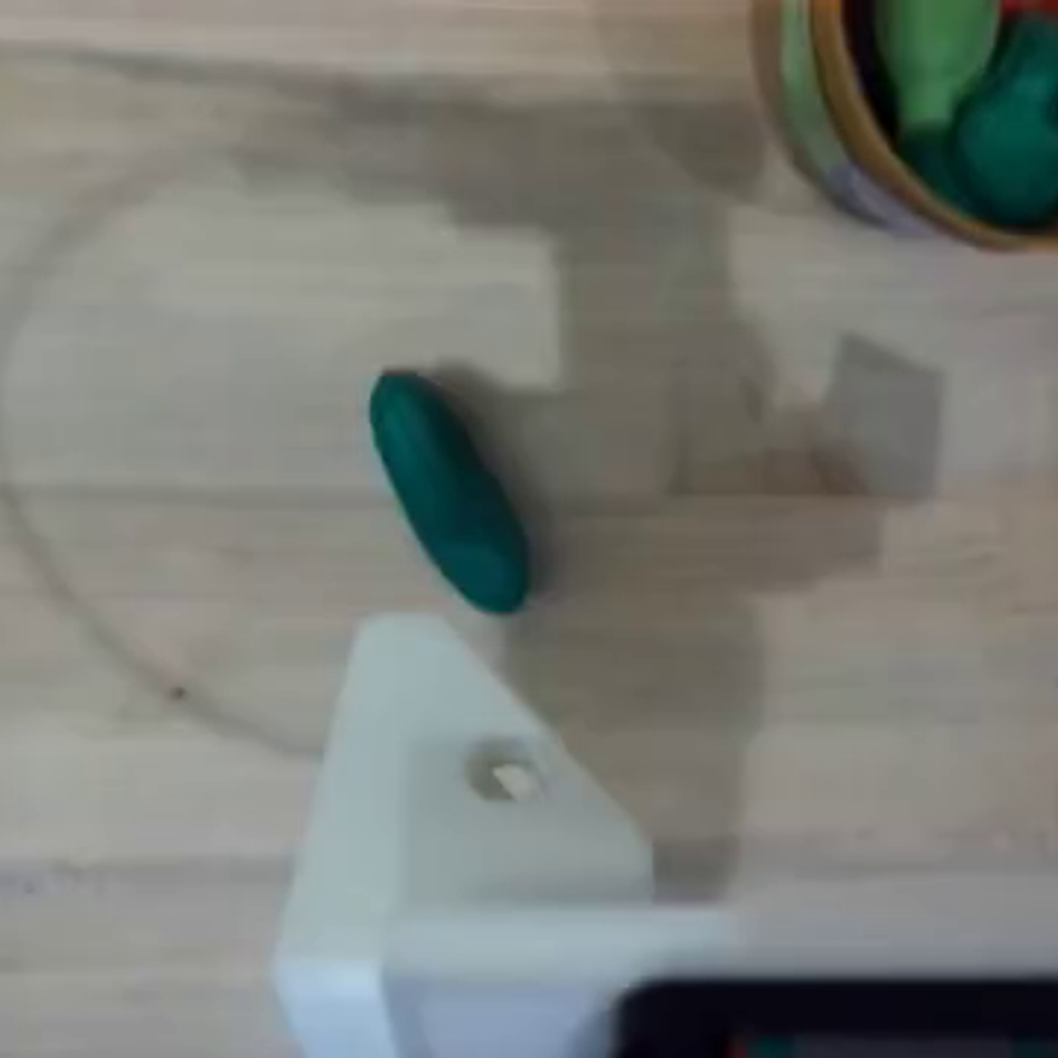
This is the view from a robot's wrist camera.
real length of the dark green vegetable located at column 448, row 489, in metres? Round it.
0.09 m or so.
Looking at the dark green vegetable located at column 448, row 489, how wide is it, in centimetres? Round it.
I'd put it at 3 cm.
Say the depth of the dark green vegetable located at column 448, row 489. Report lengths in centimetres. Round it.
Roughly 36 cm.
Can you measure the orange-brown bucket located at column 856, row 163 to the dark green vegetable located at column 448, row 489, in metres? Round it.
I'd say 0.17 m.
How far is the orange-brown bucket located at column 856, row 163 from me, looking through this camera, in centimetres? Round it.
33 cm, roughly.
